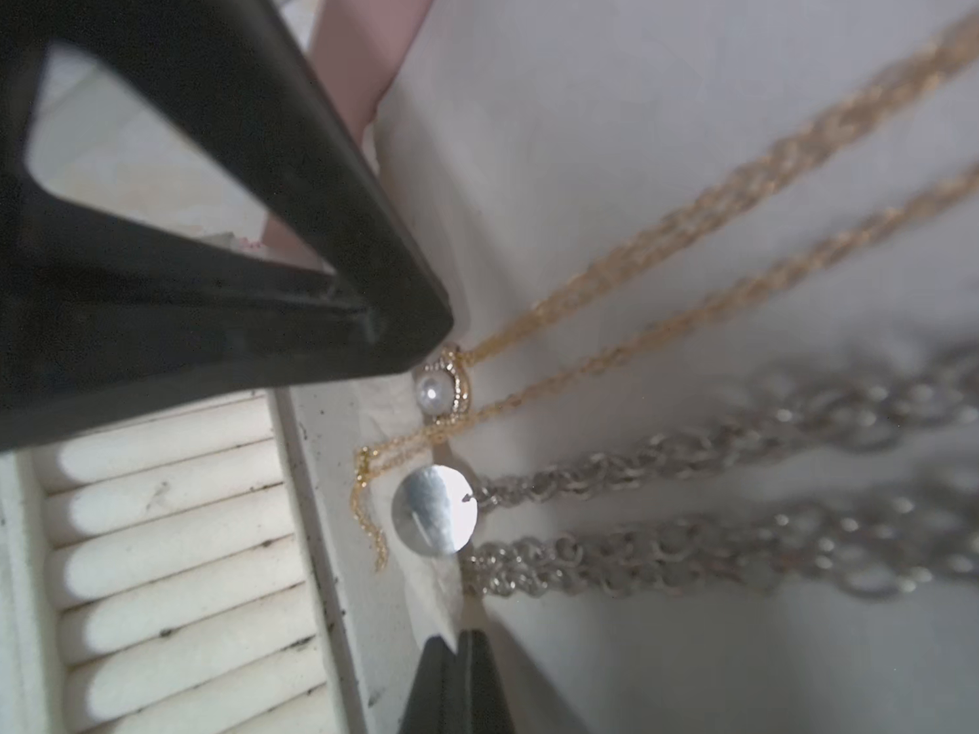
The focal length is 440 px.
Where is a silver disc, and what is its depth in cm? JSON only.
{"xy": [434, 512], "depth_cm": 9.4}
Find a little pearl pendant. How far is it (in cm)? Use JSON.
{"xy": [443, 389], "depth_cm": 9.7}
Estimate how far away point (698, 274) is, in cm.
6.0
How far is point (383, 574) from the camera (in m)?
0.12
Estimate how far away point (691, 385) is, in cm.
6.5
